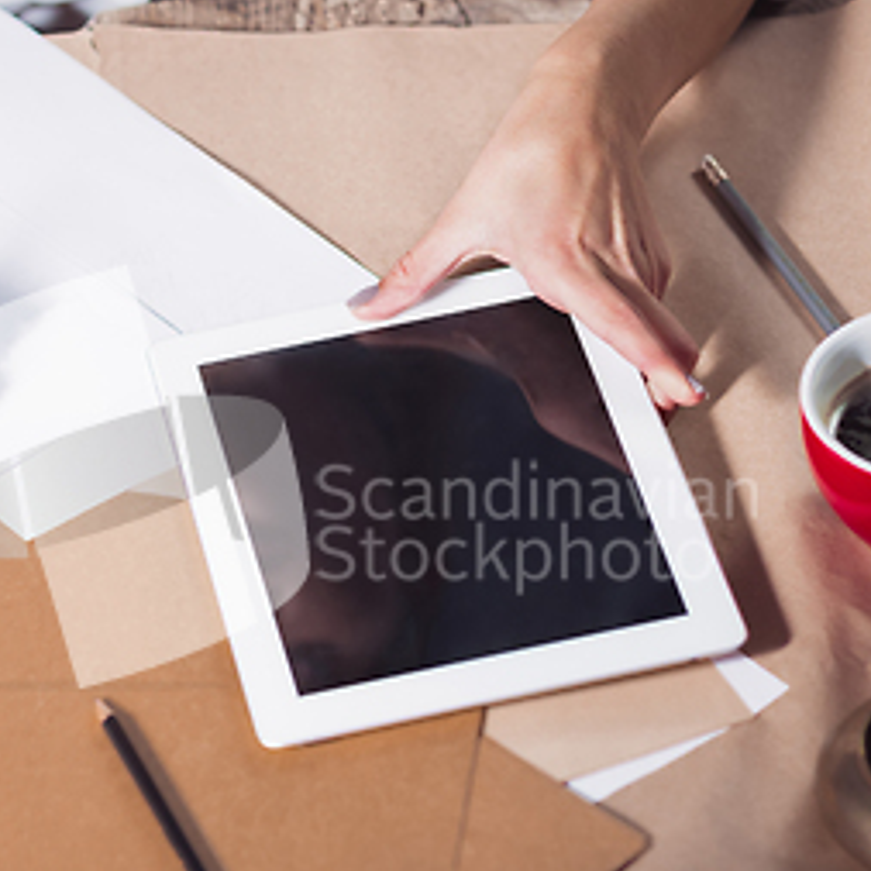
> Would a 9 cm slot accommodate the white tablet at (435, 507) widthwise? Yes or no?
no
